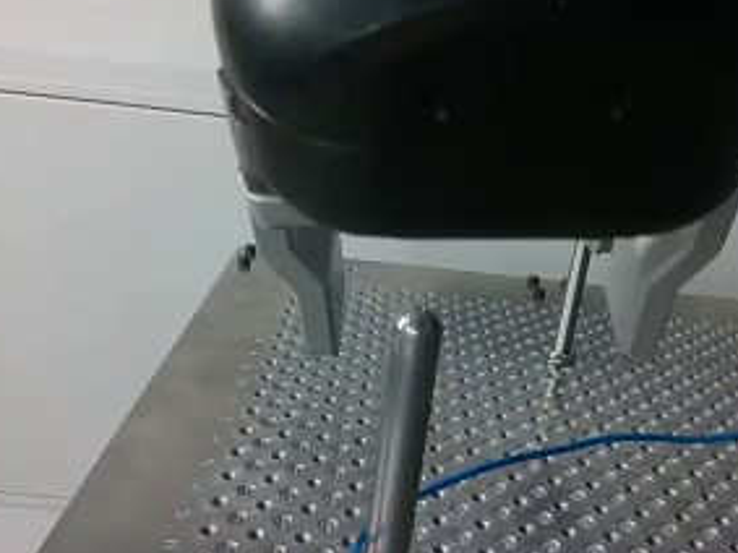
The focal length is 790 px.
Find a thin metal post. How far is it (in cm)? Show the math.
Position in the image: (413, 363)
Opposite edges: (379, 444), (423, 450)
Size in the image = √((423 − 379)² + (450 − 444)²) = 44 px
Actual size ≈ 1.1 cm
Distance = focal length × actual size / size in the image = 790 × 1.1 / 44 = 19.8 cm
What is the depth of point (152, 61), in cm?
112.1
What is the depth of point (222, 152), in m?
1.11
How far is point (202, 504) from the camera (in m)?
0.35
